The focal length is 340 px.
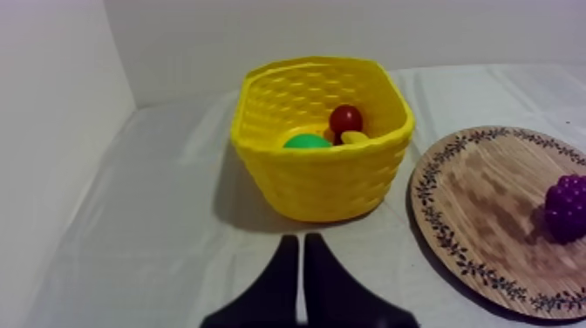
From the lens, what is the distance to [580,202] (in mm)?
255

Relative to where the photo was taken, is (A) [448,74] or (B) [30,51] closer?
(B) [30,51]

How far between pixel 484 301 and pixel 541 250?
0.089m

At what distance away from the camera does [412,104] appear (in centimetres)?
52.2

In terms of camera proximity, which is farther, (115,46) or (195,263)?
(115,46)

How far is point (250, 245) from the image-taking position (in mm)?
354

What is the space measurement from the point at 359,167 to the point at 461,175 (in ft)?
0.524

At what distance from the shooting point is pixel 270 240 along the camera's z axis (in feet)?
1.167

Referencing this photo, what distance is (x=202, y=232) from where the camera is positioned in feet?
1.240

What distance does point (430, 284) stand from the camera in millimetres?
280

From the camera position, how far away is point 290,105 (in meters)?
0.487

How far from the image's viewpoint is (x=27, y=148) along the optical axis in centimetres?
34.5

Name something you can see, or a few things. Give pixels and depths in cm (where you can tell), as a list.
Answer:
- basket [323,187]: 31.7 cm
- grapes [568,208]: 26.0 cm
- green fruit [308,141]
- board [488,210]: 32.5 cm
- small red fruit [346,118]: 46.0 cm

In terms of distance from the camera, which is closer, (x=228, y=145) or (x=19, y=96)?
(x=19, y=96)

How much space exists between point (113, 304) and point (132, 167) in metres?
0.254

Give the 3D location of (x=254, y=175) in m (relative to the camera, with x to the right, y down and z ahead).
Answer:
(-0.040, 0.009, 0.346)

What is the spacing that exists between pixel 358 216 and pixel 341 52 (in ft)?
1.230

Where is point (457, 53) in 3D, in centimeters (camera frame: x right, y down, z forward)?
(33.5, -23.1, 60.2)
